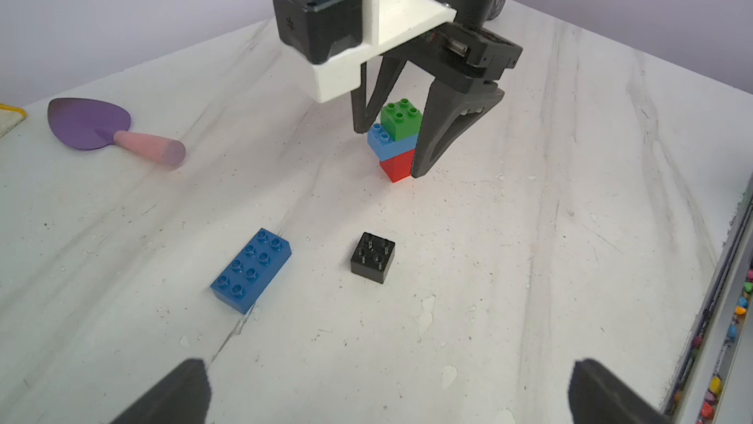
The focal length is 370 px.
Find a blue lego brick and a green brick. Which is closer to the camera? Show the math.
Blue lego brick: at (247, 275), depth ≈ 31.3 cm
Green brick: at (401, 117), depth ≈ 37.1 cm
Compare the depths: 31.3 < 37.1
Answer: blue lego brick
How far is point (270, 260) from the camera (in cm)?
32.4
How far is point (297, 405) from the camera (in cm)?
26.9
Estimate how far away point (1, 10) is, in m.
0.443
